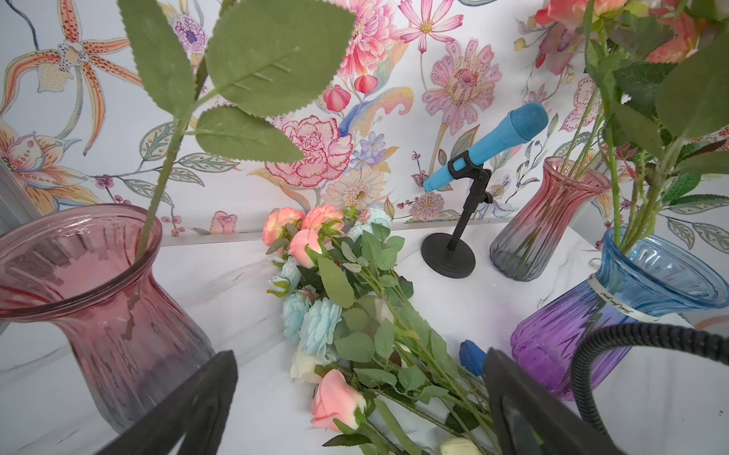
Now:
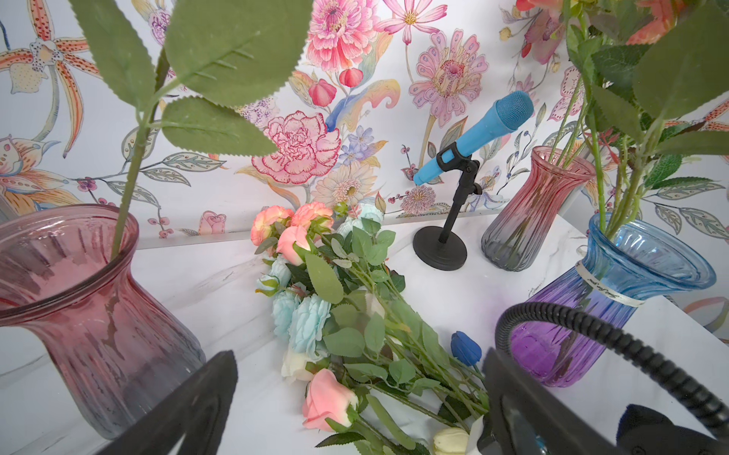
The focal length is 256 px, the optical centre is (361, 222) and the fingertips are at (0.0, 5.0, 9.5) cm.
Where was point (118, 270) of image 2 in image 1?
[142, 271]
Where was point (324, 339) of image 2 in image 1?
[335, 343]
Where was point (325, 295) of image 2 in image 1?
[336, 298]
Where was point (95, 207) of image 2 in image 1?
[119, 207]
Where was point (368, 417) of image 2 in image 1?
[375, 421]
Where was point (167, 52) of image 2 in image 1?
[208, 63]
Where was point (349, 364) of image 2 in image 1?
[359, 369]
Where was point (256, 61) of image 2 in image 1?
[292, 75]
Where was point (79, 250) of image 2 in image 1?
[103, 247]
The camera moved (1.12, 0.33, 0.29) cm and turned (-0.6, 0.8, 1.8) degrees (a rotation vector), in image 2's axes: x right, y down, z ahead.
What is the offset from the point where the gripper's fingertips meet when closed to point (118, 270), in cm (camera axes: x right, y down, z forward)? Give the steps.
In image 1: (142, 271)
Lens distortion: small
With the camera's turn undone = (142, 271) rotated by (0.6, -0.8, -1.8) degrees = (138, 276)
Parallax in x = 138 - 118 = 20 px
Pixels from centre = 138 - 361 = -223 px
Depth = (focal length * move right - pixels from centre * move ahead) / parallax = (256 * 1.12 - (-223) * 0.29) / 20 = (286.72 - (-64.67)) / 20 = 351.39 / 20 = 17.6 cm
Right of the camera = (x - centre x) * depth / focal length = (118 - 361) * 17.6 / 256 = -16.7 cm
Down from the camera = (y - centre y) * depth / focal length = (270 - 222) * 17.6 / 256 = 3.3 cm
From the fingertips = (right, down, depth) - fingertips = (-16.7, 3.3, 17.6) - (0.0, 5.0, 9.5) = (-16.7, -1.7, 8.1) cm
Is that point where the fingertips would close? no
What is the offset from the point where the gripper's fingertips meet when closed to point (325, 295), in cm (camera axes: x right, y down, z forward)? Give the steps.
In image 1: (336, 298)
Lens distortion: small
With the camera's turn undone = (336, 298) rotated by (0.6, -0.8, -1.8) degrees = (335, 296)
Parallax in x = 335 - 325 = 10 px
Pixels from centre = 335 - 361 = -26 px
Depth = (focal length * move right - pixels from centre * move ahead) / parallax = (256 * 1.12 - (-26) * 0.29) / 10 = (286.72 - (-7.54)) / 10 = 294.26 / 10 = 29.4 cm
Right of the camera ~ -4.1 cm
Down from the camera ~ 7.9 cm
From the fingertips = (right, down, depth) - fingertips = (-4.1, 7.9, 29.4) - (0.0, 5.0, 9.5) = (-4.1, 2.9, 19.9) cm
Is that point where the fingertips would close? no
